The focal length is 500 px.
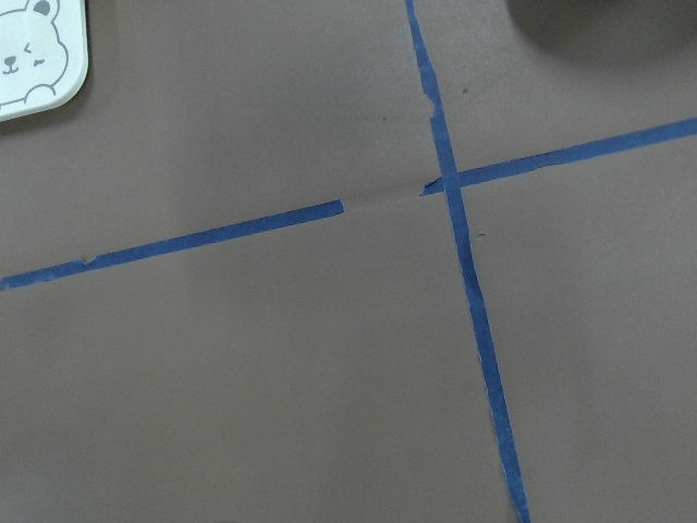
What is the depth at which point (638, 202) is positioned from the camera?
30.5cm

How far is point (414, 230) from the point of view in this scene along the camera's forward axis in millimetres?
327

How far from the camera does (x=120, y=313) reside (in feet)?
1.176

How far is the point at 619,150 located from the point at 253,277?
0.811 feet

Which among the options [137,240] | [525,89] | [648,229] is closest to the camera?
[648,229]

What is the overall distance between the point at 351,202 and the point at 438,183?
58mm

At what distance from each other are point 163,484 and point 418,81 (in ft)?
1.053

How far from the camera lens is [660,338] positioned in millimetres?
295

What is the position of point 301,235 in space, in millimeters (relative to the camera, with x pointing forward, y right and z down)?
(340, -33, -16)

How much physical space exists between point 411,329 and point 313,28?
22.0 centimetres

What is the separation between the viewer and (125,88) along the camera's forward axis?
37.7 centimetres

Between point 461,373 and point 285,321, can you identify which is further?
point 285,321

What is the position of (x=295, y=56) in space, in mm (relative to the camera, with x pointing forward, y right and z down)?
(355, -38, -144)

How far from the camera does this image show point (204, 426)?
33.9 cm

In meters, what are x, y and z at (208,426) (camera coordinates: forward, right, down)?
(0.338, -0.095, 0.112)

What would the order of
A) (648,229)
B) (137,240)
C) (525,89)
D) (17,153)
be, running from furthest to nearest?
1. (17,153)
2. (137,240)
3. (525,89)
4. (648,229)

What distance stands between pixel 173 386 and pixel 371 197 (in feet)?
0.613

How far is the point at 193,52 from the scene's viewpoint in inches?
14.57

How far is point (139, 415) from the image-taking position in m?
0.348

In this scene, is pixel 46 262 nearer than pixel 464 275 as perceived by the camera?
No

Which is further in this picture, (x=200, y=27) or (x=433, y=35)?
(x=200, y=27)

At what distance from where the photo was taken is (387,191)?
1.092 feet

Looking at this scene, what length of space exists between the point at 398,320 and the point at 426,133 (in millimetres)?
124
